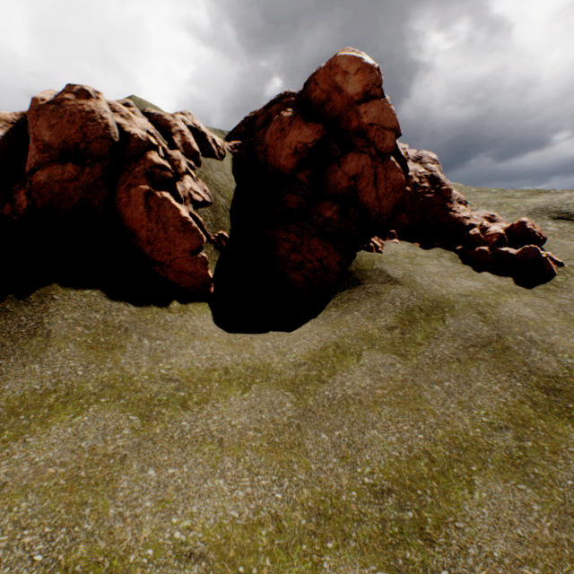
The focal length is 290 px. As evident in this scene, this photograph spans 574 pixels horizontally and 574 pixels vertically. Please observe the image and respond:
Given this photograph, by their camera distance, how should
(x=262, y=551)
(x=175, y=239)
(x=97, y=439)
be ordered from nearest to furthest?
(x=262, y=551) → (x=97, y=439) → (x=175, y=239)

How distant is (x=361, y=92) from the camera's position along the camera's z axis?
12117mm

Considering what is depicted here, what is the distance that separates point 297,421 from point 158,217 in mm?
6812

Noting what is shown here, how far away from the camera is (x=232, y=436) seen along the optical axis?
17.6 feet

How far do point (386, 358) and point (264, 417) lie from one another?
3501mm

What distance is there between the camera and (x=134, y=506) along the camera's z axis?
161 inches

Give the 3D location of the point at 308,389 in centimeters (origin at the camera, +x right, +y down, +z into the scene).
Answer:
(51, 238, 664)

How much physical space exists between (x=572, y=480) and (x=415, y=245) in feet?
32.7

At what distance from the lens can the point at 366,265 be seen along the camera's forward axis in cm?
1096

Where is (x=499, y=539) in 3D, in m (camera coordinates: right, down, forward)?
(3.24, 3.86, 4.38)

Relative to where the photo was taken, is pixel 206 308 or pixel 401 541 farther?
pixel 206 308

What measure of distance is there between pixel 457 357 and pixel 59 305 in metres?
10.0

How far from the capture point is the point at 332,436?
225 inches

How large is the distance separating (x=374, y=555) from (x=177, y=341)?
5.71 m

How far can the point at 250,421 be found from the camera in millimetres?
5730

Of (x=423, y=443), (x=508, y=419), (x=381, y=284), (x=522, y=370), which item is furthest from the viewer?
(x=381, y=284)

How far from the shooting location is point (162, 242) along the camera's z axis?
8633 mm

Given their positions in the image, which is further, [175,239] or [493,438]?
[175,239]

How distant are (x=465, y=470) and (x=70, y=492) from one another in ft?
21.1

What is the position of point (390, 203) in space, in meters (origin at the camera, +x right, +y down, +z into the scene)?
(5.01, -4.05, 13.87)

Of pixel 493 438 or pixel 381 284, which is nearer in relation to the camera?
pixel 493 438

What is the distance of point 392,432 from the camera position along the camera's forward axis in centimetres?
575

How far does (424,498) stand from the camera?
4781 mm
